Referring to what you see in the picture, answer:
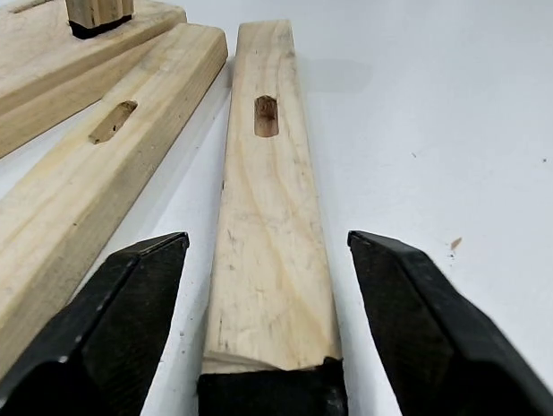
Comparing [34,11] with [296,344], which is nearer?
[296,344]

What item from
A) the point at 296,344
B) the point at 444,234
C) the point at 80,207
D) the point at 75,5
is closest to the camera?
the point at 296,344

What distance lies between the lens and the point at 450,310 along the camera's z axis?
5.5cm

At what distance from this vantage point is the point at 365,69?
19.3 cm

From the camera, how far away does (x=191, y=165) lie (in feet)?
0.45

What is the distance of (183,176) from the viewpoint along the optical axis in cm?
13.4

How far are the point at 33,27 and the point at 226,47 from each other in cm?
12.5

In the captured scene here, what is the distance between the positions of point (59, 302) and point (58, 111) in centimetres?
11.7

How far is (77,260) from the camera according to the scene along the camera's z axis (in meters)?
0.09

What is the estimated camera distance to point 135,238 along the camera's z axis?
11.2cm

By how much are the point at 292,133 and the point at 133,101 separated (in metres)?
0.08

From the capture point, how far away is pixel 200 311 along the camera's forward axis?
9.6 cm

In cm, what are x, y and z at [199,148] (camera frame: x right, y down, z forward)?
(-4.1, -3.1, 14.5)

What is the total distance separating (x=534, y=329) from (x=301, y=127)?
11.6cm

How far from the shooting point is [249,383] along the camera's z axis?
0.07m

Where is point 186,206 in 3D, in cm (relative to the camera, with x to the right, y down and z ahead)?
(-4.1, -0.1, 12.2)

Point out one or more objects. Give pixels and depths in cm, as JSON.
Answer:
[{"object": "outer loose leg", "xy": [267, 196], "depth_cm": 10.4}]
